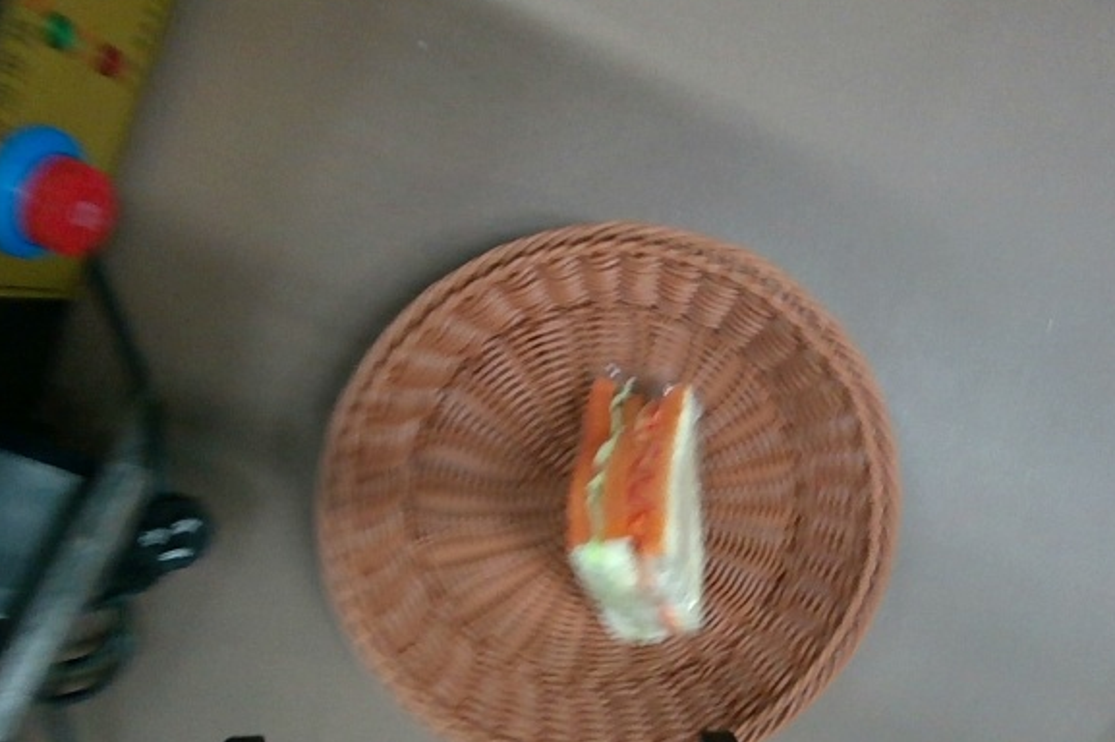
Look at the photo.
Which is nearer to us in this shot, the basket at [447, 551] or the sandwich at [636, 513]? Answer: sandwich
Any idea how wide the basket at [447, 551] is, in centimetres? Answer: 28.9
